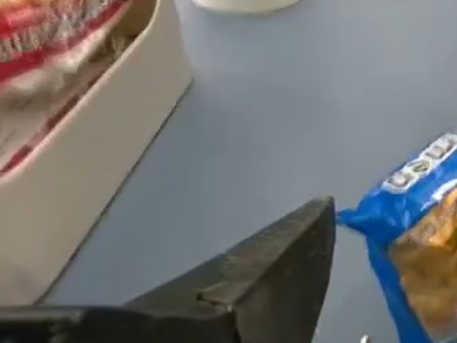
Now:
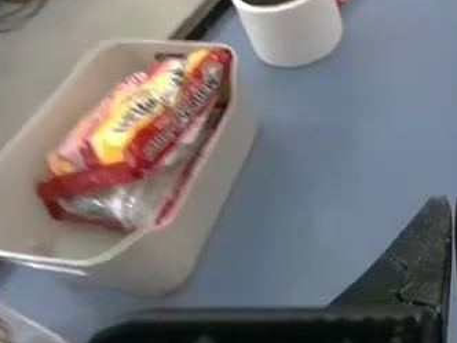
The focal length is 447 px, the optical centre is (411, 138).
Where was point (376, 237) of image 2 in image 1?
hidden
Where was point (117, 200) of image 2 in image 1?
out of view
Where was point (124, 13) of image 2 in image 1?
hidden
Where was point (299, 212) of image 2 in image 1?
[246, 194]
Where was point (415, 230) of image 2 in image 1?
on the gripper
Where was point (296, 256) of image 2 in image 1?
hidden
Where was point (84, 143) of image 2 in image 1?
out of view
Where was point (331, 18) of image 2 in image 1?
out of view
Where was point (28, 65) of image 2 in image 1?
out of view
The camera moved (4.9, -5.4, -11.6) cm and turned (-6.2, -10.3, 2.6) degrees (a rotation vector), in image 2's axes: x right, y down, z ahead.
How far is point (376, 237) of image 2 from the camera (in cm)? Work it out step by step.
Match in image 1: hidden, so can't triangulate
Estimated depth ≈ 34.1 cm
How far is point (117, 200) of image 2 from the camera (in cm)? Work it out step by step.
Match in image 1: out of view, so can't triangulate
Estimated depth ≈ 32.8 cm
